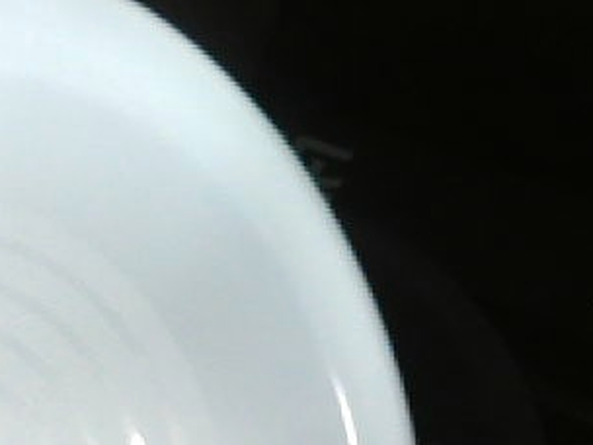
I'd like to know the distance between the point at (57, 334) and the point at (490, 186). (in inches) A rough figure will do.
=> My estimate is 3 in.
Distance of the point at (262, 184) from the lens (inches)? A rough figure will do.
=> Roughly 5 in from the viewpoint.
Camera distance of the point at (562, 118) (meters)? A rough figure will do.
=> Close to 0.18 m.
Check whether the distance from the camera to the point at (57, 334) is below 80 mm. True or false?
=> False
